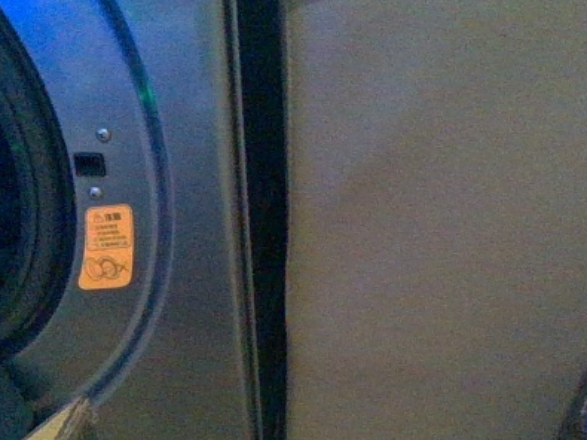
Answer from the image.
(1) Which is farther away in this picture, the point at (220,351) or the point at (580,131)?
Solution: the point at (220,351)
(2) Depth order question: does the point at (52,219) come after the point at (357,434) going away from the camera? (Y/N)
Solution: N
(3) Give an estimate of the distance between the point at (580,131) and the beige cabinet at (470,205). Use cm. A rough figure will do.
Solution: 7 centimetres
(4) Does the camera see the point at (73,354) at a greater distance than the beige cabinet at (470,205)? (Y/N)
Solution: Y
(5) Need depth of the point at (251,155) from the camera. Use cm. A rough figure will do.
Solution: 36 centimetres
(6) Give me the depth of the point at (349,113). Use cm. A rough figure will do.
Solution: 33 centimetres
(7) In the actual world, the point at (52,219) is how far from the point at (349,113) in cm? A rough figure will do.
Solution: 20 centimetres
